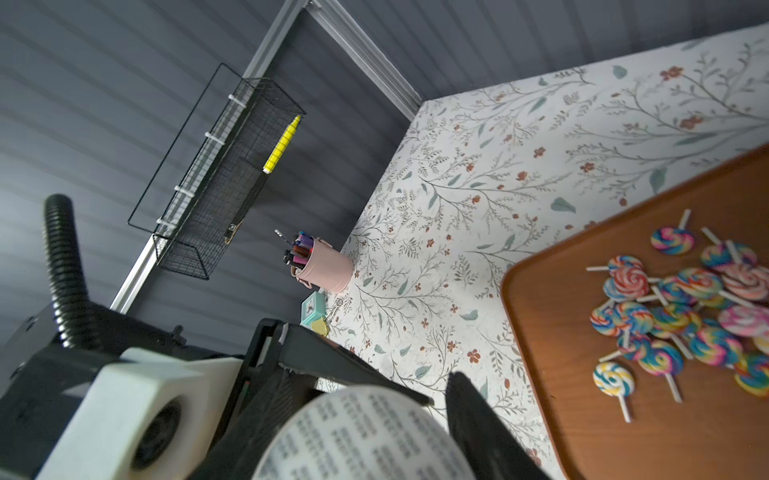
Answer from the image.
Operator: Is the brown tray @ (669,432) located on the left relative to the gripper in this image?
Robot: No.
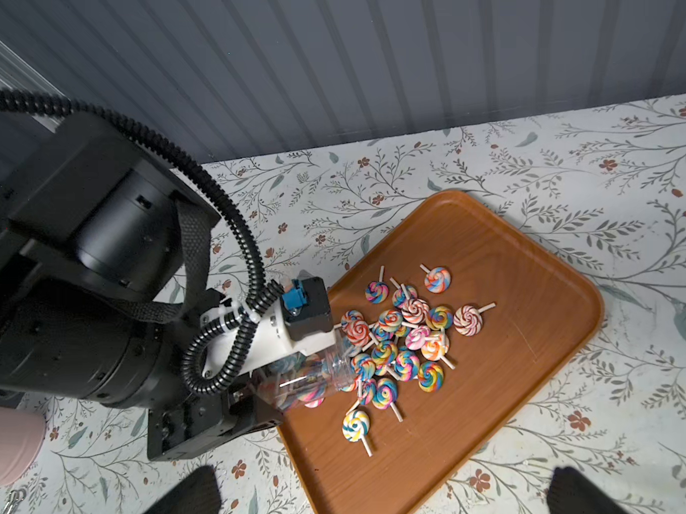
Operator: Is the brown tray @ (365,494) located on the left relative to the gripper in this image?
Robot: Yes.
